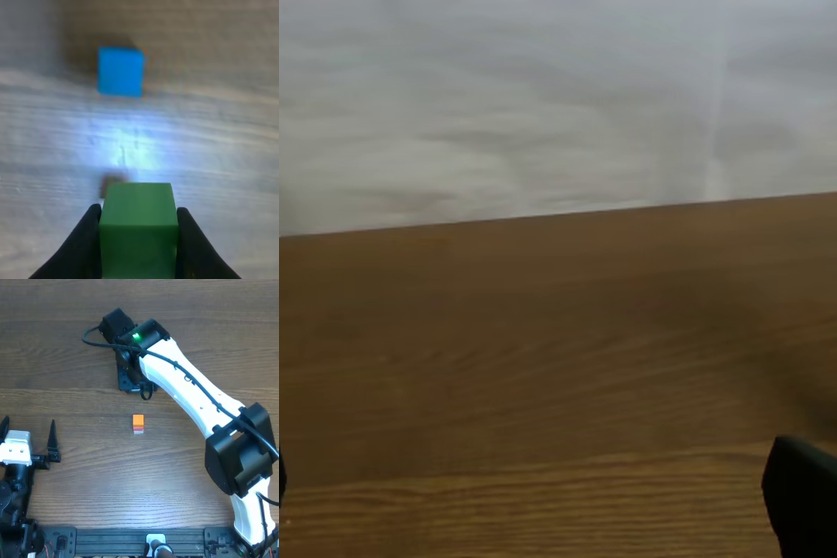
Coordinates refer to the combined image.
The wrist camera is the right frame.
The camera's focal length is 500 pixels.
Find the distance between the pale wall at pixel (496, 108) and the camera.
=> The z-distance from the camera to the pale wall at pixel (496, 108) is 56.9 centimeters.
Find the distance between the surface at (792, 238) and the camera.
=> The z-distance from the camera to the surface at (792, 238) is 56.8 centimeters.
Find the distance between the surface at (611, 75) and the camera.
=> The z-distance from the camera to the surface at (611, 75) is 57.2 centimeters.
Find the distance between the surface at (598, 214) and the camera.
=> The z-distance from the camera to the surface at (598, 214) is 64.0 centimeters.
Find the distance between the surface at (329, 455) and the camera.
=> The z-distance from the camera to the surface at (329, 455) is 30.8 centimeters.
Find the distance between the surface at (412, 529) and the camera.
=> The z-distance from the camera to the surface at (412, 529) is 26.5 centimeters.
